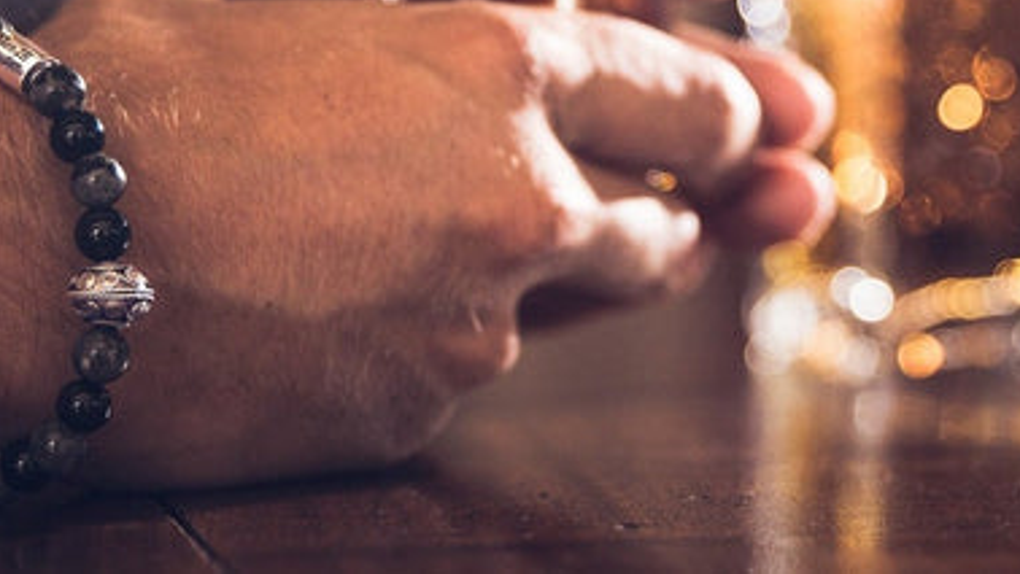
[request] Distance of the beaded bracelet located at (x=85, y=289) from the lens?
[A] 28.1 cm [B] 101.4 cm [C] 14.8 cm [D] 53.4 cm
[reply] D
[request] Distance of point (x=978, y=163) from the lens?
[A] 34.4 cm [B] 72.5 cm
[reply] B
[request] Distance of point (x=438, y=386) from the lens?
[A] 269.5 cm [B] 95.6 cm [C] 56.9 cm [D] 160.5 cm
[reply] C
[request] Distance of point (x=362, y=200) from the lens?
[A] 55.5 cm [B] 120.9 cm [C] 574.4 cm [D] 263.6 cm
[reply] A
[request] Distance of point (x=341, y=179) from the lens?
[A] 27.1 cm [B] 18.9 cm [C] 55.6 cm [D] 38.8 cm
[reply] C
